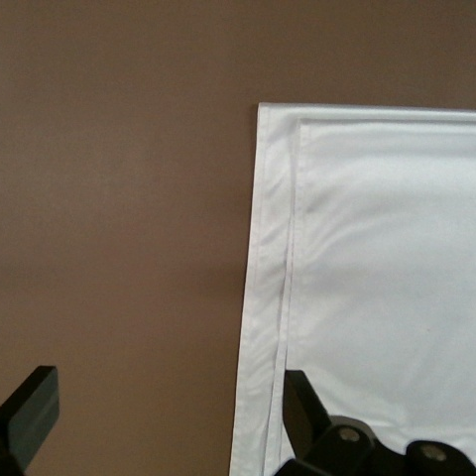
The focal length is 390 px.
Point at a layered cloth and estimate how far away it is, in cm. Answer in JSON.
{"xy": [400, 279], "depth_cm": 43.2}
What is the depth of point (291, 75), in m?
0.407
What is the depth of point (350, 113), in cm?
40.8
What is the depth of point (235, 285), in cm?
43.9
